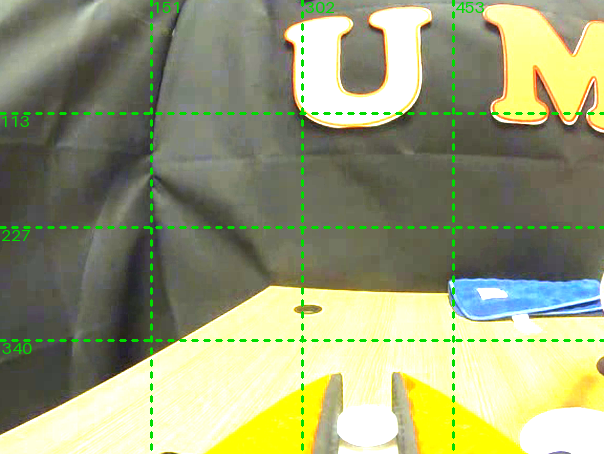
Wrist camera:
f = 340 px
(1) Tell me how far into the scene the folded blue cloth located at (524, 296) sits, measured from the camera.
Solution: Maybe 48.5 centimeters.
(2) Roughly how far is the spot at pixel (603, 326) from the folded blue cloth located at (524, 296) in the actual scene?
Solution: Roughly 16.4 centimeters.
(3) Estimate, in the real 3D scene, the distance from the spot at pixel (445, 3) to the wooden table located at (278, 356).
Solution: Just about 76.6 centimeters.
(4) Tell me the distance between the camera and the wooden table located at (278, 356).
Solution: I'd say 40.2 centimeters.
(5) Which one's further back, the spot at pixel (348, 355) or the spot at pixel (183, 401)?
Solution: Farther: the spot at pixel (348, 355)
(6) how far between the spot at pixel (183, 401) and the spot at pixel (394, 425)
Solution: I get 26.5 centimeters.
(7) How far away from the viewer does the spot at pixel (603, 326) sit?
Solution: Roughly 34.5 centimeters.
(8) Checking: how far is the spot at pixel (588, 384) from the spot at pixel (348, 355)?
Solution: 30.4 centimeters
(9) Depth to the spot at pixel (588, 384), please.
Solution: Maybe 22.6 centimeters.
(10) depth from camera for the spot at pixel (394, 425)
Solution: I'd estimate 9.7 centimeters.
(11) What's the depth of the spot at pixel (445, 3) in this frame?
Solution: It's about 48.4 centimeters away.
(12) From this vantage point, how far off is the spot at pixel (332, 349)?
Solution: About 42.5 centimeters.
